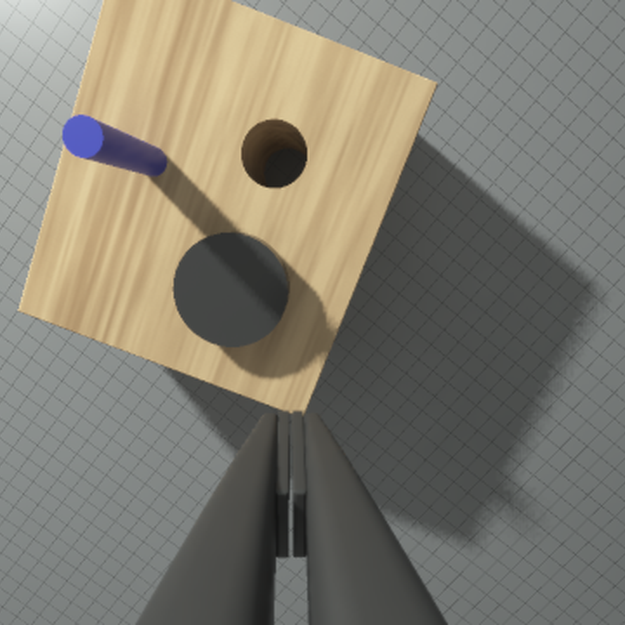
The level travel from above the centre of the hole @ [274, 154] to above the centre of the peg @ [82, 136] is 4.9 cm.
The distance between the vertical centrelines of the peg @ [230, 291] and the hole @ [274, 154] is 5.6 cm.
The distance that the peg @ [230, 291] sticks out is 1.2 cm.
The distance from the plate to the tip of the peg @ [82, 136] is 5.9 cm.
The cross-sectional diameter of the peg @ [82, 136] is 1.2 cm.
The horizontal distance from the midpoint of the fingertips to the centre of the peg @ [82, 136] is 9.6 cm.
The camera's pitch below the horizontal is 80°.
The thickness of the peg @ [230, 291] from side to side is 4.5 cm.
